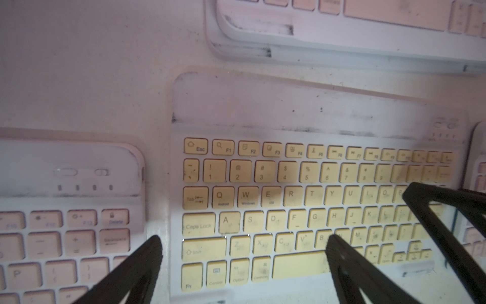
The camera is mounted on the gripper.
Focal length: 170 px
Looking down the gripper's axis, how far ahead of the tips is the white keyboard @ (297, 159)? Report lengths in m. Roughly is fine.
0.04 meters
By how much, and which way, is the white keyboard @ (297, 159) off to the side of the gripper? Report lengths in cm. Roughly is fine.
4 centimeters to the right
